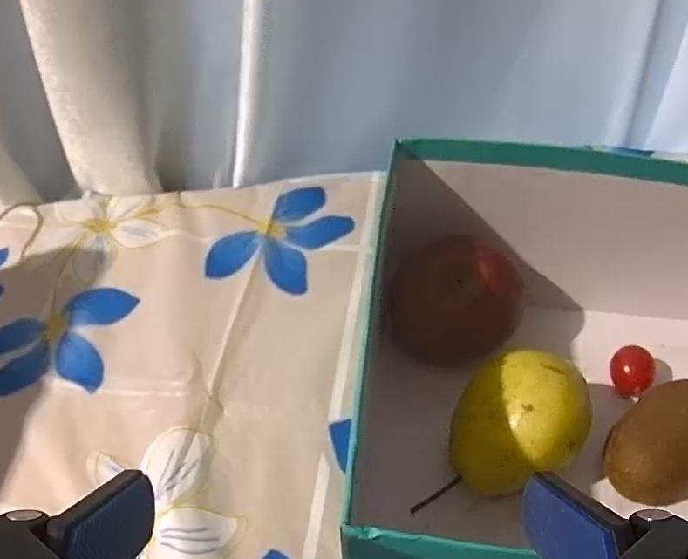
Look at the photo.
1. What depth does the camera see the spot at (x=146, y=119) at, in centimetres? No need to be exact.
43
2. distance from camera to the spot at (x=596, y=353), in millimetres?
346
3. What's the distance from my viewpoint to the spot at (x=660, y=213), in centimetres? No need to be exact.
32
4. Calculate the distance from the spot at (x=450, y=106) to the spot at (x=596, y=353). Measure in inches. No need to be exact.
9
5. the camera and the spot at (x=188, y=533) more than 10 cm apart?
yes
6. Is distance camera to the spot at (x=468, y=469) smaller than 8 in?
no
